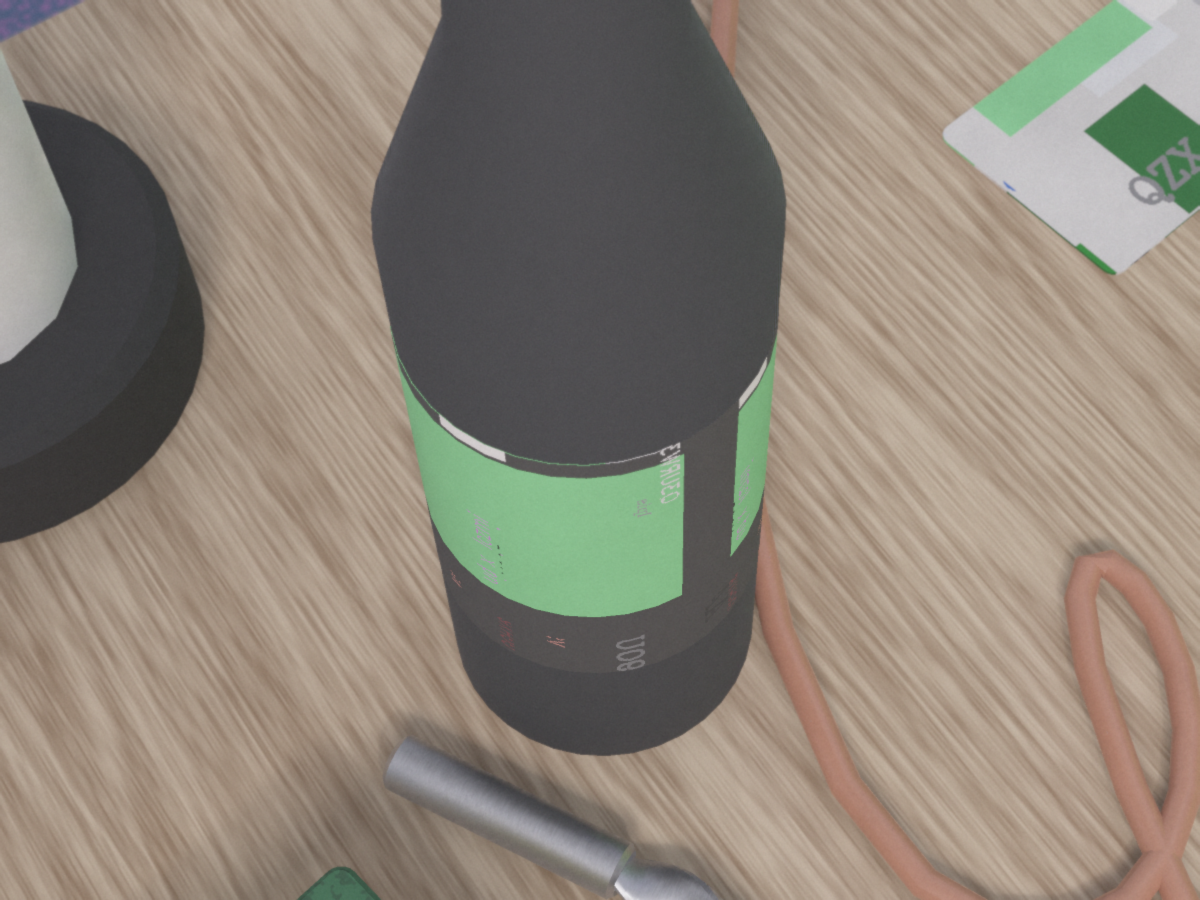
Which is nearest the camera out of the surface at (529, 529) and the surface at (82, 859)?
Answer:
The surface at (529, 529).
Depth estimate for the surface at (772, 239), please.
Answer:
11.5 inches.
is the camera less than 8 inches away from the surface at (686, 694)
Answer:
Nope.
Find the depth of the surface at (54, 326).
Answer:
16.4 inches.
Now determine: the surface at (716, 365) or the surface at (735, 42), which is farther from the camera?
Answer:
The surface at (735, 42).
